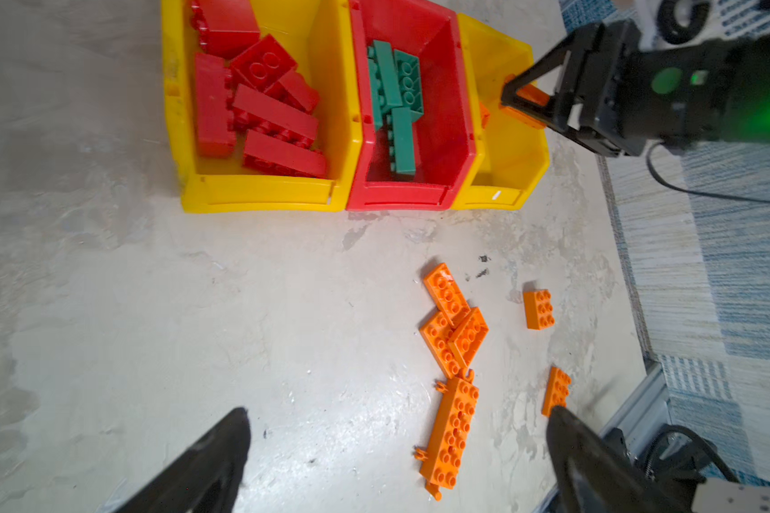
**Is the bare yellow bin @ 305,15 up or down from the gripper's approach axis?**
up

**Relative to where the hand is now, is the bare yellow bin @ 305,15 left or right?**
left

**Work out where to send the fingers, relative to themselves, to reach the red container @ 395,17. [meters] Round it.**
right 0.00, up 0.14 and forward 0.29

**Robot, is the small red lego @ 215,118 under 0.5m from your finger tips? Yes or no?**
yes

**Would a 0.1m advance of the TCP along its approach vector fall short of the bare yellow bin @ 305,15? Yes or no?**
yes

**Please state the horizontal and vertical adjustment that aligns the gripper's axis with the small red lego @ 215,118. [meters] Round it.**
left 0.13 and up 0.07

